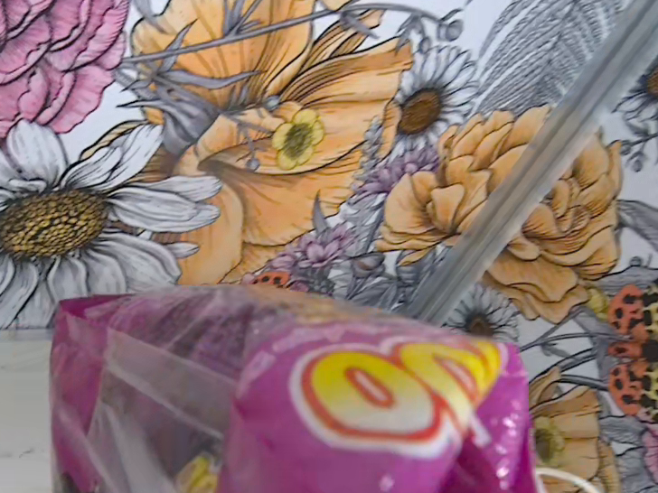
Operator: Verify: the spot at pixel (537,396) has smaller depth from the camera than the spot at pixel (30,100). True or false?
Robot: False
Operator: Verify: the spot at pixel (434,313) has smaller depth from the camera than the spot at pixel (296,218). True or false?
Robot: False
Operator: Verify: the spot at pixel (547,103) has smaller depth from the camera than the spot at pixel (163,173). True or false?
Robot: False
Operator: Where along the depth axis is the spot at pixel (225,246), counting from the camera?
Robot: ~69 centimetres
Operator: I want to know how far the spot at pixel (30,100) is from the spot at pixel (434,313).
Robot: ~65 centimetres
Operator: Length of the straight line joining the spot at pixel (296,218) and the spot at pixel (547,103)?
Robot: ~32 centimetres
